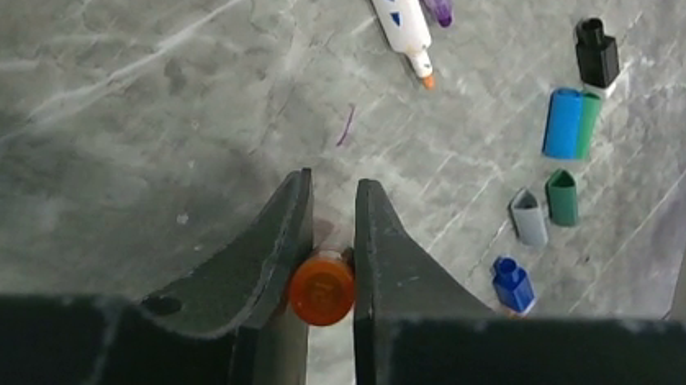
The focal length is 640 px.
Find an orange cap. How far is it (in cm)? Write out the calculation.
Pixel: (321, 294)
Edges: (321, 256), (321, 325)
Size in the image = 325 - 256 = 69 px
True size ≈ 1.2 cm
Depth = focal length · true size / size in the image = 640 · 1.2 / 69 = 11.1 cm
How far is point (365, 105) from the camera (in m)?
0.199
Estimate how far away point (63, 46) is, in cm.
13.1
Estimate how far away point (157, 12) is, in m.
0.142
